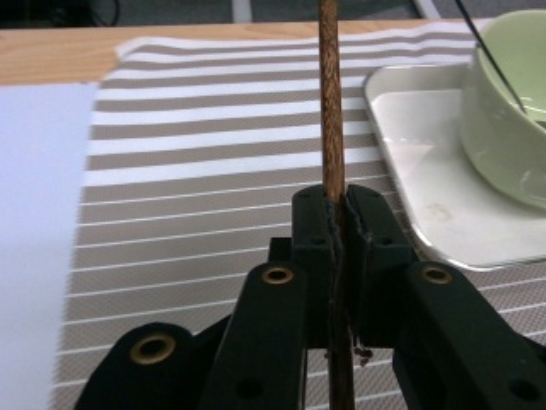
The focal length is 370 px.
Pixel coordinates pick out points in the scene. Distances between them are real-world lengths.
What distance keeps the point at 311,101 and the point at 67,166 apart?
0.152 metres

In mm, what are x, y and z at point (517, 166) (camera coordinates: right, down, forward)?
(118, -19, 170)

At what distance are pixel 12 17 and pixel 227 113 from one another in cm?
128.5

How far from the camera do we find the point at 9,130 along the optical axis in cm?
22.0

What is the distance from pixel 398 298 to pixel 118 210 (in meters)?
0.159

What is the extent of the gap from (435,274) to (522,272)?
148 millimetres

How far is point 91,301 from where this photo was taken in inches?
6.62

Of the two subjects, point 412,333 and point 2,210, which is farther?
point 2,210

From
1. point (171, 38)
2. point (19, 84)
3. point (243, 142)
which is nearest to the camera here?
point (243, 142)

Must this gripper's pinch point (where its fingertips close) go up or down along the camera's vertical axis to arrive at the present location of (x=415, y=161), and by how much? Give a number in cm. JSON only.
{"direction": "up", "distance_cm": 3.3}

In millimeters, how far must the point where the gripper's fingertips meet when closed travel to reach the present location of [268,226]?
83

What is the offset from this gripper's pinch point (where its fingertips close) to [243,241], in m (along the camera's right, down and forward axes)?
(-0.033, 0.012, 0.075)

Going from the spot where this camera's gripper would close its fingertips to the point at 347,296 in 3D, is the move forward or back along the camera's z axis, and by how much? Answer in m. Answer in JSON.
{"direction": "back", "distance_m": 0.025}

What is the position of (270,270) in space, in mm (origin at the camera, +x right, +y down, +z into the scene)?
(0, 13, 74)

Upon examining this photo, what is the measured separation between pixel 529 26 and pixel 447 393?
8.97 inches

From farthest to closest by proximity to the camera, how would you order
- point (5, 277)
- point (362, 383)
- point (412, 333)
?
point (5, 277), point (362, 383), point (412, 333)

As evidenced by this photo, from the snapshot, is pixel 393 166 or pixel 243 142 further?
pixel 243 142

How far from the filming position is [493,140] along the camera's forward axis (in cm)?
17.5

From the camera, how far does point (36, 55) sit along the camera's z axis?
272mm

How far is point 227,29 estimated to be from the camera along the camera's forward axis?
1.061 feet

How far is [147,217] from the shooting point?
19.2 centimetres

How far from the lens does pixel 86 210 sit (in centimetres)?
19.3

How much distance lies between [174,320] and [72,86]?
17.0 centimetres

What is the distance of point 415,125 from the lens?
237mm

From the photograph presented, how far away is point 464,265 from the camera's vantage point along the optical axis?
0.175 meters

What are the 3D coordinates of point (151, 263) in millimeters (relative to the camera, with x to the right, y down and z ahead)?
(-57, 28, 179)

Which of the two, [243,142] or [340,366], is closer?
[340,366]
